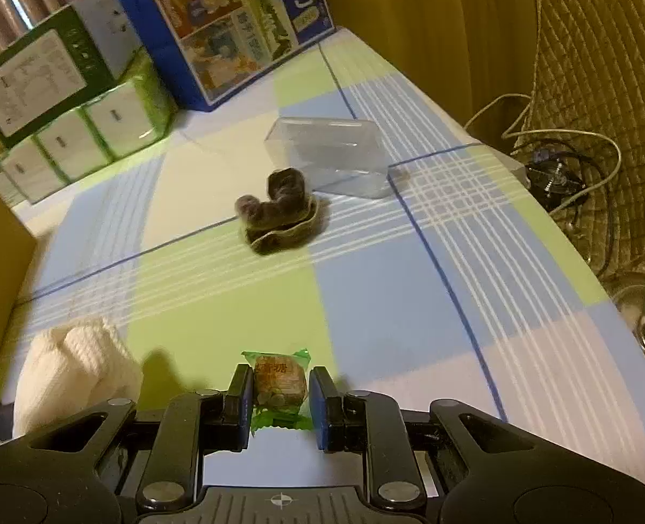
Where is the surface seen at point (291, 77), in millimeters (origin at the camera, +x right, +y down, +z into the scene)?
(-37, -252, 507)

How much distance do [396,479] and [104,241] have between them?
0.392 metres

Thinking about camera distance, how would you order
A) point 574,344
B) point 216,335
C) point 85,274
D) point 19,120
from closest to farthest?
point 574,344
point 216,335
point 85,274
point 19,120

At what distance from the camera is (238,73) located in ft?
1.654

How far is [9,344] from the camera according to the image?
30.5 cm

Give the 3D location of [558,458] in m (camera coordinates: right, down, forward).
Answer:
(0.046, 0.036, 0.060)

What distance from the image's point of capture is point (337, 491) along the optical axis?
5.8cm

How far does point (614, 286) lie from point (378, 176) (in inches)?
11.88

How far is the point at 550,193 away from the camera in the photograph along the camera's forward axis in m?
0.668

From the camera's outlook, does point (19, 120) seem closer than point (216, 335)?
No

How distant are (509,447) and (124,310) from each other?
0.975 feet

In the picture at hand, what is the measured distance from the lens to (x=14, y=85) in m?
0.371

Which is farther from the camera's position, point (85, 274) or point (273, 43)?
point (273, 43)

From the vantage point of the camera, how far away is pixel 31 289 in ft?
1.159

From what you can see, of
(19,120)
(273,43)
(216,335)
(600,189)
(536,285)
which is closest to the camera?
(536,285)

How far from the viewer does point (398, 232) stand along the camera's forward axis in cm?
27.6

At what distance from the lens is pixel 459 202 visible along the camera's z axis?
0.280 metres

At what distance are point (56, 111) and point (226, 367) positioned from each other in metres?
0.432

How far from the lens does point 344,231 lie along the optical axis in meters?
0.289

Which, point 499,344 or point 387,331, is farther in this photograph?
point 387,331

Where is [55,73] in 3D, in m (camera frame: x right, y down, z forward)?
(-0.327, -0.244, 0.382)

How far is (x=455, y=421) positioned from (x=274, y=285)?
0.202 meters

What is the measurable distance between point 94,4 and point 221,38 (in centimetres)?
18.5
